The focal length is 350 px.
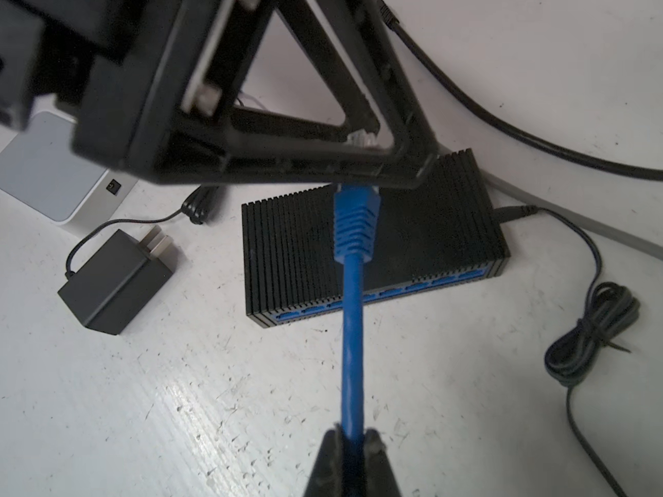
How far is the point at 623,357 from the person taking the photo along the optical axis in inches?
6.50

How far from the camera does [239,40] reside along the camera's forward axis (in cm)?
7.3

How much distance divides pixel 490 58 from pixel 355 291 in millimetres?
234

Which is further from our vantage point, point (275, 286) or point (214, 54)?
point (275, 286)

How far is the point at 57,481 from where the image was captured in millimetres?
200

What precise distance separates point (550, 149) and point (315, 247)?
15.9 cm

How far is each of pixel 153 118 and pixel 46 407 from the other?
232mm

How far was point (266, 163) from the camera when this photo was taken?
8.6cm

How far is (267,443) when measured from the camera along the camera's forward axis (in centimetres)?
18.5

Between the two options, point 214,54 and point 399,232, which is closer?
point 214,54

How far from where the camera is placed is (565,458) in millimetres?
155

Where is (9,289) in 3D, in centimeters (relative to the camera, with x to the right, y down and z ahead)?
(-22.4, 2.7, 25.7)

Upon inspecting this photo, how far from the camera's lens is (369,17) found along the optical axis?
0.264 feet

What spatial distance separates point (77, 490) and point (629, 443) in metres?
0.281

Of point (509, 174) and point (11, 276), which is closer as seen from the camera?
point (509, 174)

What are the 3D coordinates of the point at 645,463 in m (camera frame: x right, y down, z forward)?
(0.143, 0.091, 0.148)

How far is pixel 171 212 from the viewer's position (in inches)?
10.04

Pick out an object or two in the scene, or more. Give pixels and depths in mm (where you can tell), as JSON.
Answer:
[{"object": "glossy black round cable", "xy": [555, 145]}, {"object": "matching blue round cable", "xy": [352, 329]}, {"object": "bright blue ribbed plug", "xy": [356, 217], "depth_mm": 115}, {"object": "matte black boxy power adapter", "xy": [116, 282], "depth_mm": 212}, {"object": "white worktop", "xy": [73, 426], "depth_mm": 210}, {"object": "pale grey-white square plastic box", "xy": [46, 169], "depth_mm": 264}]
